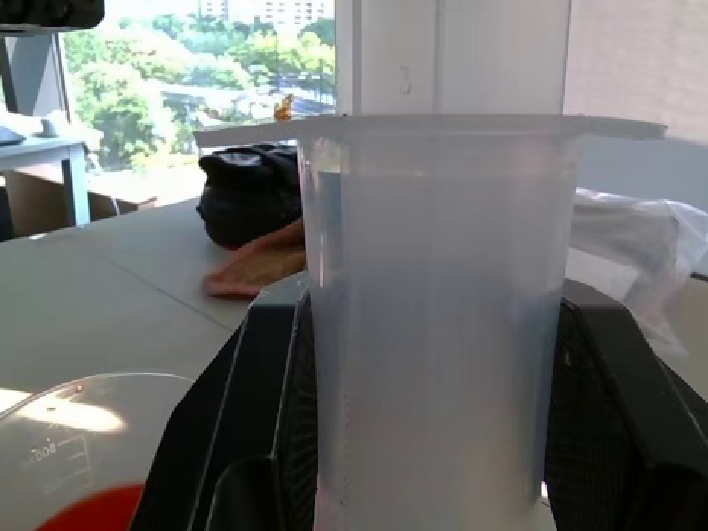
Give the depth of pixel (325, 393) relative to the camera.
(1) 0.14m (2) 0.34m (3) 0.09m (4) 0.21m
3
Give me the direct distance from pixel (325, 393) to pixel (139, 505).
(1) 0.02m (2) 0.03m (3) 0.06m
2
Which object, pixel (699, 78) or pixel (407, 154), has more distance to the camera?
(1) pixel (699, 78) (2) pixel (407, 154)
1
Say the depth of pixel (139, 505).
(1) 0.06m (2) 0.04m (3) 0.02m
1
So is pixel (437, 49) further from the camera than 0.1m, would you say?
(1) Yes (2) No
2
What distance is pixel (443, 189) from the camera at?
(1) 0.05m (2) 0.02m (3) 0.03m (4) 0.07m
4
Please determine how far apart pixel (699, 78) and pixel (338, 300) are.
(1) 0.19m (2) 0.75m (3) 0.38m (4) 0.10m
2
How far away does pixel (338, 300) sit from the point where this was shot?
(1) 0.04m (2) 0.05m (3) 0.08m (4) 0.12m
3
